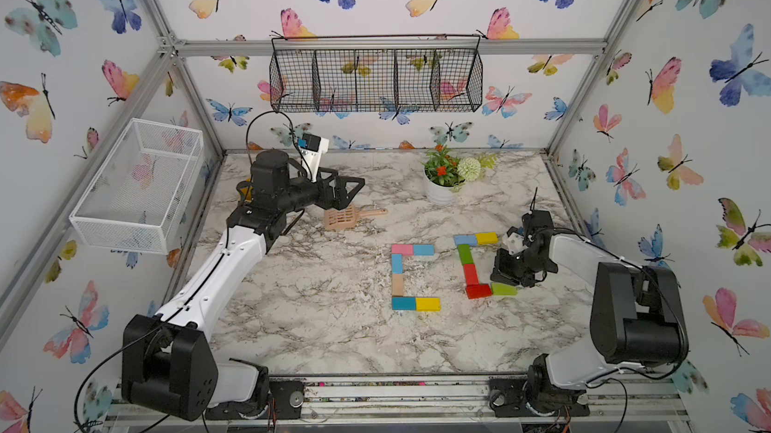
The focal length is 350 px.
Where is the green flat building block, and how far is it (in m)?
(465, 254), 0.988 m
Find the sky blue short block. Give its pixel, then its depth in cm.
(418, 250), 98.4 cm
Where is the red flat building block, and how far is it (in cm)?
(471, 277), 93.6 cm
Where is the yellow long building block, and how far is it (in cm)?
(491, 237), 99.5 cm
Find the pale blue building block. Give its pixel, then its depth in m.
(460, 240), 1.004 m
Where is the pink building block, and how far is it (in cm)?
(406, 250), 97.9 cm
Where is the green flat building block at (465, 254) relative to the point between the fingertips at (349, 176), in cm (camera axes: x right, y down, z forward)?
31.6, 21.6, 21.5
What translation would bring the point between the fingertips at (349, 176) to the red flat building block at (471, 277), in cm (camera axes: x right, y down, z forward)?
31.8, 26.6, 16.3
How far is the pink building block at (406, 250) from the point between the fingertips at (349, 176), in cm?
32.4
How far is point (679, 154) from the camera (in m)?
0.751
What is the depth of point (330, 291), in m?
0.910
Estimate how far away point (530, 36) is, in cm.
95.3
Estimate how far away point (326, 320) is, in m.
0.867
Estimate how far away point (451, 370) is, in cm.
80.0
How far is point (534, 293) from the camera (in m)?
0.911
